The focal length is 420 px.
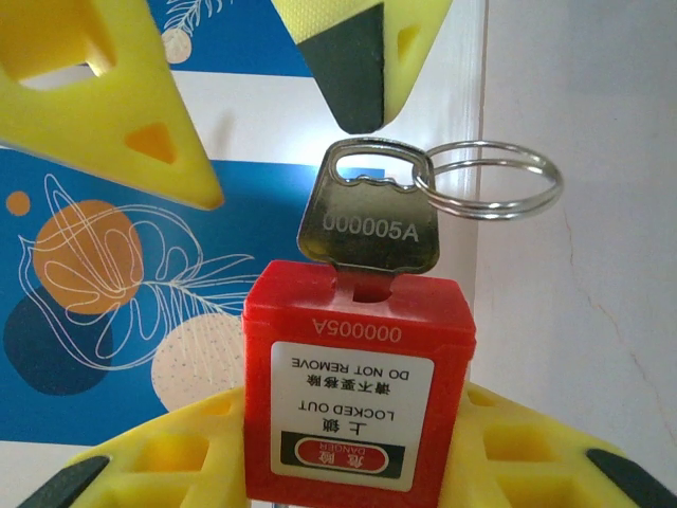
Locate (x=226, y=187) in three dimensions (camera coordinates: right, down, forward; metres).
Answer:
(-0.159, -0.093, 0.589)

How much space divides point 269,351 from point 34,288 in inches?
26.58

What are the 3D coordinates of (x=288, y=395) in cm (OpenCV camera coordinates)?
(-0.9, 2.5, 7.2)

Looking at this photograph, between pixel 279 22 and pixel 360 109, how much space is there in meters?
0.598

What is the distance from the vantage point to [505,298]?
17.76 inches

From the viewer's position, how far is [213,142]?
591 millimetres

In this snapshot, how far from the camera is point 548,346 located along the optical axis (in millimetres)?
354

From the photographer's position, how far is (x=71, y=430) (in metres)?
0.590

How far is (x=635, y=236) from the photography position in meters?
0.257

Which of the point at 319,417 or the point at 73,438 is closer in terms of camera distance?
the point at 319,417

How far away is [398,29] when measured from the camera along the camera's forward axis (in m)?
0.067

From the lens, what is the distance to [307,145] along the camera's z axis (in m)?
0.589

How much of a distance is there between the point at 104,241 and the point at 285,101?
1.075 feet

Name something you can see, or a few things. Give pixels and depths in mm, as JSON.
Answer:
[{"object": "silvery key", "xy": [369, 222], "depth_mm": 77}, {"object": "red padlock", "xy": [359, 393], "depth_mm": 71}]

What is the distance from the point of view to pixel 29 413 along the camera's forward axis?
59.1 cm

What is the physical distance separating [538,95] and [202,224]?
17.53 inches

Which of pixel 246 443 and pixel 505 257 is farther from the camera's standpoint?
pixel 505 257

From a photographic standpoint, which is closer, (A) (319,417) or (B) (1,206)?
(A) (319,417)
